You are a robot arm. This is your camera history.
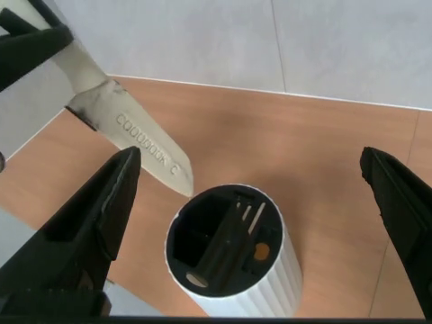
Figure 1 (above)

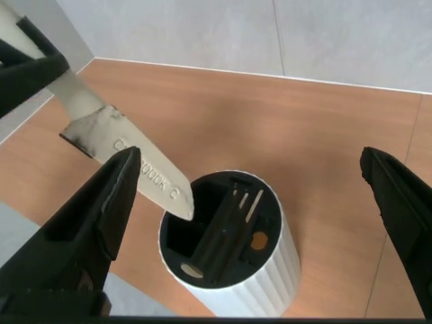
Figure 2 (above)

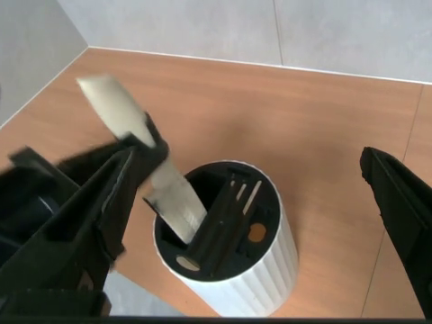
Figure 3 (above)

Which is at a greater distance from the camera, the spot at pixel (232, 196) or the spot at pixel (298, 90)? The spot at pixel (298, 90).
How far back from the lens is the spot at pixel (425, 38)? 49.6 centimetres from the camera.
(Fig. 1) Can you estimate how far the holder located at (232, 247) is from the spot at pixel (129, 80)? My estimate is 94.2 centimetres.
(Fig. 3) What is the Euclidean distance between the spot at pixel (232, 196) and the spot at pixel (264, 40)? They're about 48.7 centimetres apart.
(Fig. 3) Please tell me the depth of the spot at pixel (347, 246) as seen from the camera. 45.4 centimetres from the camera.
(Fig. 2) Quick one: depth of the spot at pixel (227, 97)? The depth is 79.5 centimetres.
